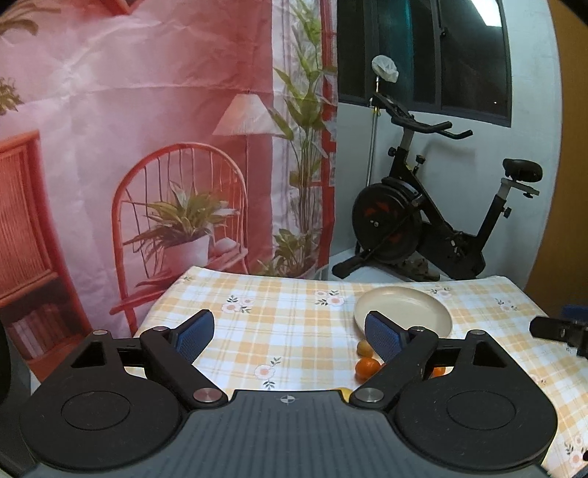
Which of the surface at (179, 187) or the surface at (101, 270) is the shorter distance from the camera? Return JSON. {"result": "surface at (101, 270)"}
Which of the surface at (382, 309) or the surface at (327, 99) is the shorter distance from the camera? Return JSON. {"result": "surface at (382, 309)"}
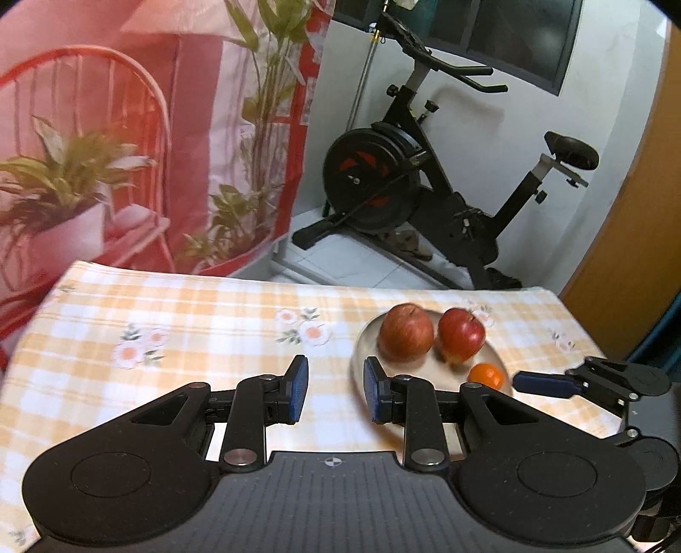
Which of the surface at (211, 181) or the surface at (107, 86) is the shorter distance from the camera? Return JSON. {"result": "surface at (107, 86)"}
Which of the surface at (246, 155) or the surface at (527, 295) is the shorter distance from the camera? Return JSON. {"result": "surface at (527, 295)"}
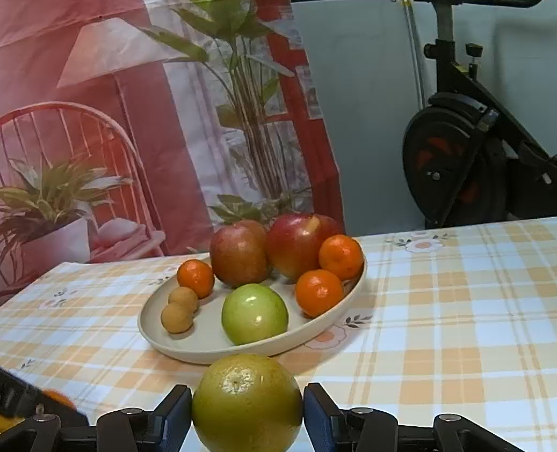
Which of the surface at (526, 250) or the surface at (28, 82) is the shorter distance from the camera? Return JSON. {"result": "surface at (526, 250)"}
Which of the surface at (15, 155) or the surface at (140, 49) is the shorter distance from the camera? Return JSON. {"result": "surface at (15, 155)"}
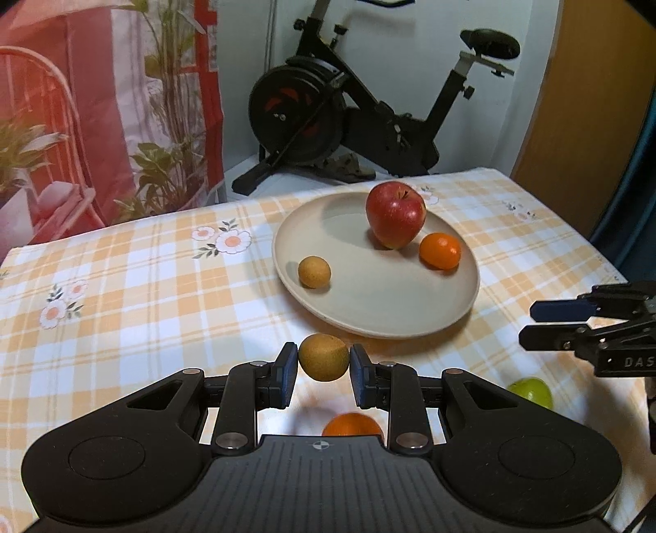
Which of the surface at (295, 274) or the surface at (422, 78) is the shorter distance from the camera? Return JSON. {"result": "surface at (295, 274)"}
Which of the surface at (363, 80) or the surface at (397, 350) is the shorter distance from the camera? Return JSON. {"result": "surface at (397, 350)"}
